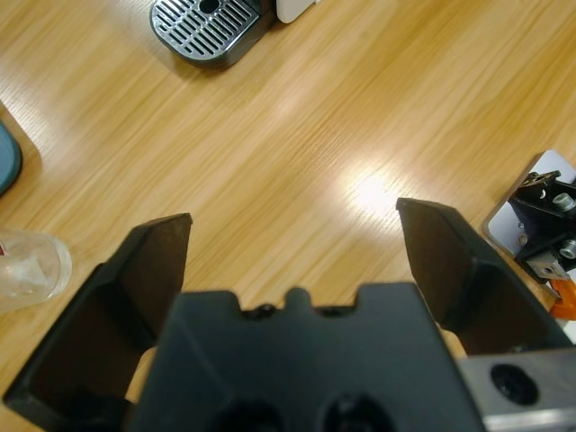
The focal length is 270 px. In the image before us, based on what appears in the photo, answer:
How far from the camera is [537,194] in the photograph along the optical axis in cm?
23.4

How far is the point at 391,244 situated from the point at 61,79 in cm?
35.8

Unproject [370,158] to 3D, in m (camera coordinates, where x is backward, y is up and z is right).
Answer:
(-0.261, 0.073, 0.075)

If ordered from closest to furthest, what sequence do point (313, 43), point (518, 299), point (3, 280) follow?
point (518, 299) < point (3, 280) < point (313, 43)

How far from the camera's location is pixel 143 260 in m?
0.08

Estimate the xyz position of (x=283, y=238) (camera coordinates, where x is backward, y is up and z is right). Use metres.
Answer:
(-0.256, -0.005, -0.011)

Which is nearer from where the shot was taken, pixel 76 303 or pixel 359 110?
pixel 76 303

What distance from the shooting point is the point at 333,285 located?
256mm

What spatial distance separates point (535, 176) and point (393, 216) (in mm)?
131

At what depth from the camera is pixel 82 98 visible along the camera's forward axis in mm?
254

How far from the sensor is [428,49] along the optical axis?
26.7 centimetres

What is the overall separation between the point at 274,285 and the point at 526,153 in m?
0.28

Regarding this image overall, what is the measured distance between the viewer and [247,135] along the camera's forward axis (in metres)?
0.26

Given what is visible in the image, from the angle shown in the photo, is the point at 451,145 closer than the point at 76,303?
No

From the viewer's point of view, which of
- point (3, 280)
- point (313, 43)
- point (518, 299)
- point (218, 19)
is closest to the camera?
point (518, 299)

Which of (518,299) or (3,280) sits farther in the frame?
(3,280)

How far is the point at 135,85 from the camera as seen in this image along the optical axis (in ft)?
0.84

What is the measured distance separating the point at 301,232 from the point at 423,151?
14.5 cm

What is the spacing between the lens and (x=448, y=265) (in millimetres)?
84

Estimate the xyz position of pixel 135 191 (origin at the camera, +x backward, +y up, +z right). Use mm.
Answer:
(-253, 40, -150)

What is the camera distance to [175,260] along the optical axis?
0.10 metres

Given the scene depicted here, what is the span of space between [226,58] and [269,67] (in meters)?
0.04

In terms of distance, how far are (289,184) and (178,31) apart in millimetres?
166
